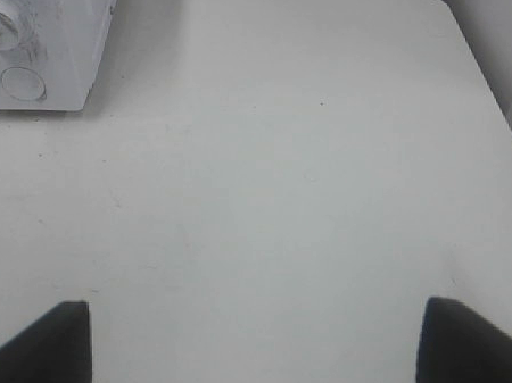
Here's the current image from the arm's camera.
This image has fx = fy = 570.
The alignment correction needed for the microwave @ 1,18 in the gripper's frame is 181 millimeters left and 42 millimeters up.
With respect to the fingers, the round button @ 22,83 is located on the left.
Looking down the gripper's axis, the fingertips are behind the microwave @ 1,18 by 345 millimeters.
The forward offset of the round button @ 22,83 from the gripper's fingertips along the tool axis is 392 millimeters.
